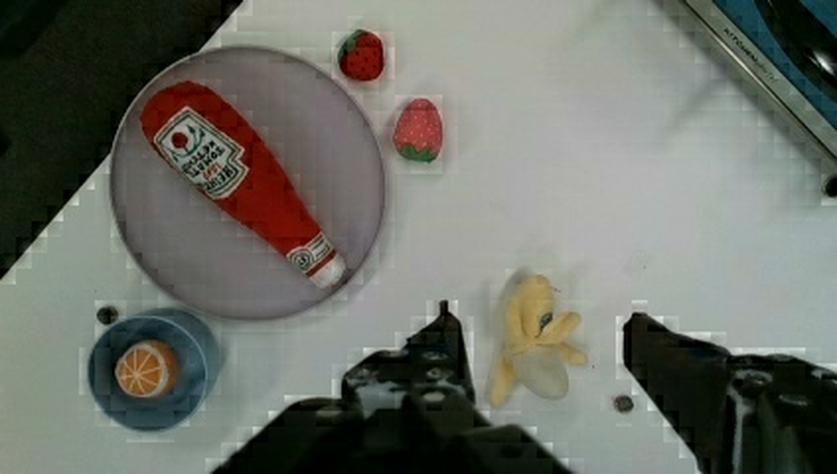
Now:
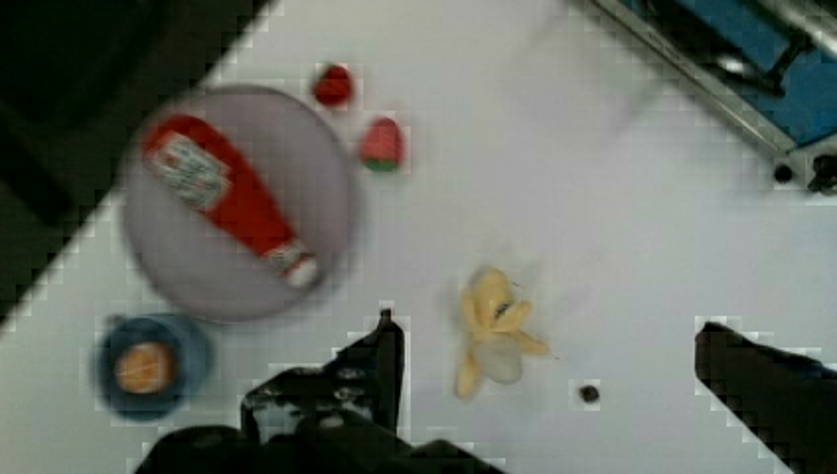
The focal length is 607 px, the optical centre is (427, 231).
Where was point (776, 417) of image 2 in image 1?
on the gripper
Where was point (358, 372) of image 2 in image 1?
on the gripper
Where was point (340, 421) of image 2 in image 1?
on the gripper
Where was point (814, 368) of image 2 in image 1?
on the gripper
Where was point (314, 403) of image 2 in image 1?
on the gripper
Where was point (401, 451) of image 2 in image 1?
on the gripper
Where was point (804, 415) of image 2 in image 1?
on the gripper
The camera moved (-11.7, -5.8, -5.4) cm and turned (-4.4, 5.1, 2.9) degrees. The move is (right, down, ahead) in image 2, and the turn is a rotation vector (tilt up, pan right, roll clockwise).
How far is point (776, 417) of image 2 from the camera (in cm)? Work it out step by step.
Match in image 1: it moves with the camera, so can't triangulate
Depth by eye ~ 13.2 cm
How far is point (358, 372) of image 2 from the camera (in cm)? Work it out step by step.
Match in image 1: it moves with the camera, so can't triangulate
Depth by eye ~ 12.3 cm
